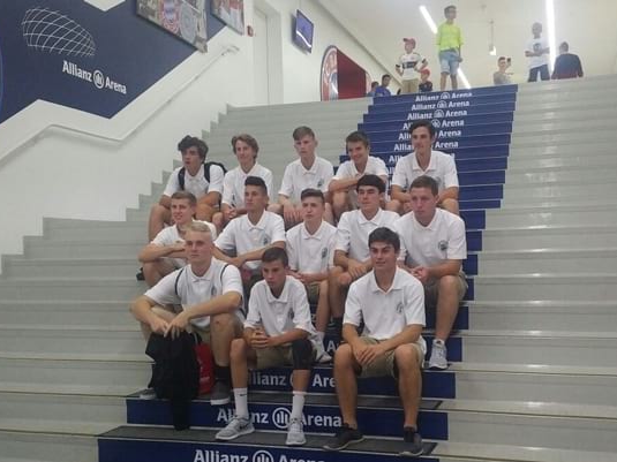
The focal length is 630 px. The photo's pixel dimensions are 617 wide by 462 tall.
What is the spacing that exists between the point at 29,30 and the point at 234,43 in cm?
350

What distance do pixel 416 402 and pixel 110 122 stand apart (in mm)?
4045

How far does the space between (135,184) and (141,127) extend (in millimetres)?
569

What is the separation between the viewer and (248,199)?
3665 mm

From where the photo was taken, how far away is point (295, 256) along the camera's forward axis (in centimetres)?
363

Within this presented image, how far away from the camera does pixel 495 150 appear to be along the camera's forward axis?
17.8ft

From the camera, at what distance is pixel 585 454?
2.54m

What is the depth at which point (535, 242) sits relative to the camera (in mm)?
3852

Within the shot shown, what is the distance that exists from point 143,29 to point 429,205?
4110 millimetres

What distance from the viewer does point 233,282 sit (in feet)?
10.3

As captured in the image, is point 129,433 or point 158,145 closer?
point 129,433

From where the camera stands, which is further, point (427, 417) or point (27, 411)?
point (27, 411)

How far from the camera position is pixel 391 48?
45.9 feet

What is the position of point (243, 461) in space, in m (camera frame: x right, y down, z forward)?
(-0.29, 1.02, 2.80)

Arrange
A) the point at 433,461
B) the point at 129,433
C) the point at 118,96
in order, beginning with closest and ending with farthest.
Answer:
the point at 433,461 < the point at 129,433 < the point at 118,96

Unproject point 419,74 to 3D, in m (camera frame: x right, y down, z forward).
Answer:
(1.75, -2.48, 9.87)

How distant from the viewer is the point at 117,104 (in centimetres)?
572

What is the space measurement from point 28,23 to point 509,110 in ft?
14.4

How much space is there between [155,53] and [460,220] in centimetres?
420

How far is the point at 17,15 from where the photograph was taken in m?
4.69

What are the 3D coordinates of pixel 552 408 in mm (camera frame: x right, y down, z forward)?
(1089, 791, 2752)

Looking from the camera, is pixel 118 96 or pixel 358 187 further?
pixel 118 96

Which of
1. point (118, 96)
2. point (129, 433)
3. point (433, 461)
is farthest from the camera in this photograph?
point (118, 96)
